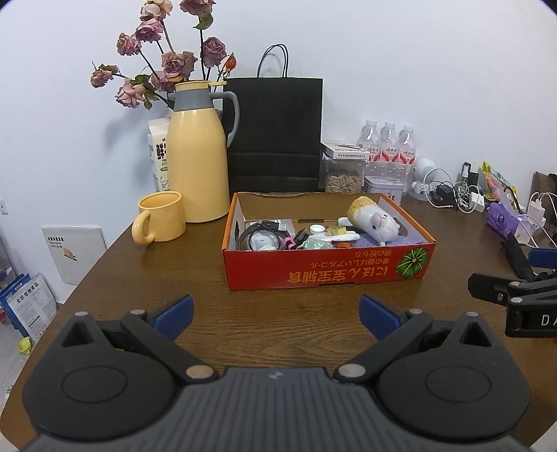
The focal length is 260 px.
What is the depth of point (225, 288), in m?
0.37
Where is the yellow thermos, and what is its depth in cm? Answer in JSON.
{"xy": [198, 167], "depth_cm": 50.4}
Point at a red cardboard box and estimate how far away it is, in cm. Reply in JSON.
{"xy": [329, 268], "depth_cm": 35.2}
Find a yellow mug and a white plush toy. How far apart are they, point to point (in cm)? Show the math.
Yellow mug: pixel (162, 217), depth ≈ 46.1 cm
White plush toy: pixel (376, 221), depth ≈ 39.0 cm
Gap across the image ≈ 37.5 cm
Depth gap = 46.1 − 39.0 = 7.1 cm
Distance = √(gap across the image² + depth gap²) = √(37.5² + 7.1²) = 38.2 cm
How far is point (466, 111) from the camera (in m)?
0.64
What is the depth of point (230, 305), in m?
0.34
